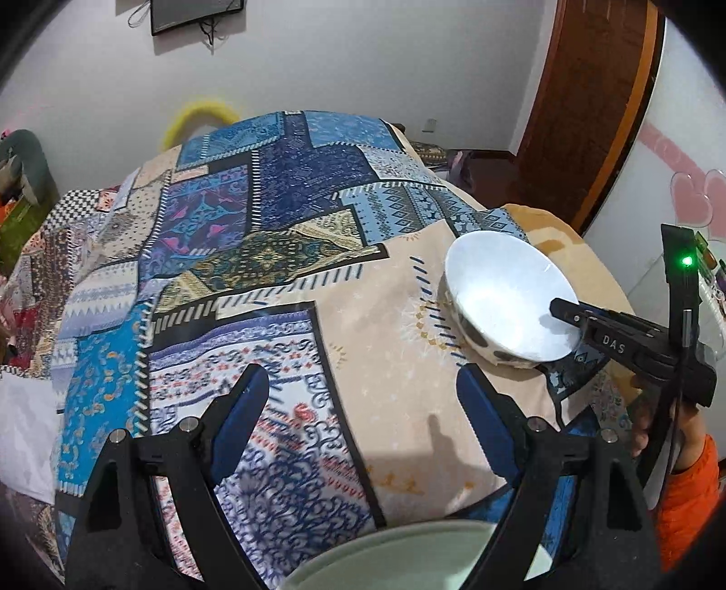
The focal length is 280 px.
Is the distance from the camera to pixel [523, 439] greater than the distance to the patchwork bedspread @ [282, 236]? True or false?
false
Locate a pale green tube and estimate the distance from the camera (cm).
I don't see any pale green tube in this image.
